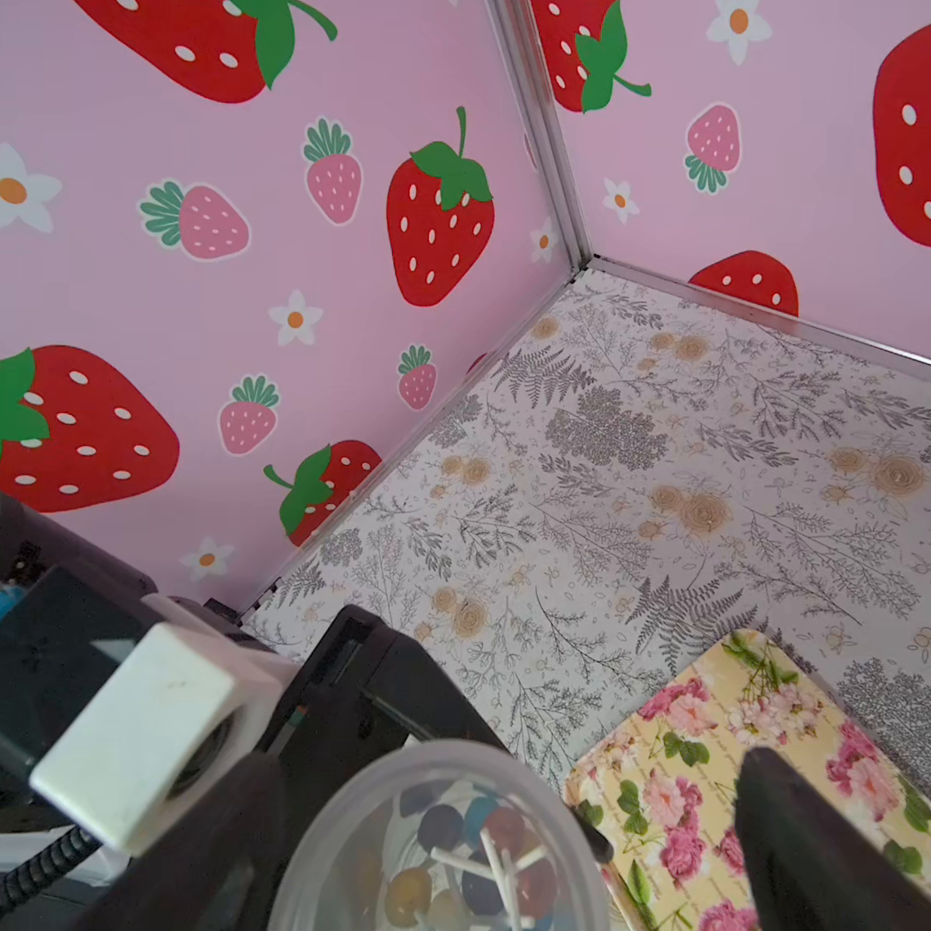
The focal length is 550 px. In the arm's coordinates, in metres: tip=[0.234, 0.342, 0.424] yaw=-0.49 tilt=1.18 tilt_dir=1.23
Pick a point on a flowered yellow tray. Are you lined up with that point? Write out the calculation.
Flowered yellow tray: at (652, 785)
Going straight down, the gripper lands at: (700, 922)
Error right in the picture ~ -0.020 m
Error up in the picture ~ 0.084 m
Picture right, in the arm's axes = (cos(yaw), sin(yaw)) = (cos(-0.49), sin(-0.49)) = (0.882, -0.471)
Picture up, in the arm's axes = (-sin(yaw), cos(yaw)) = (0.471, 0.882)
Move = error right * picture right + error up * picture up = -0.020 * (0.882, -0.471) + 0.084 * (0.471, 0.882) = (0.022, 0.084) m
New position = tip + move = (0.234, 0.342) + (0.022, 0.084) = (0.256, 0.426) m
Distance to move = sqrt(0.022**2 + 0.084**2) = 0.087 m
Lined up (within 0.02 m)? 0.087 >= 0.02, so no
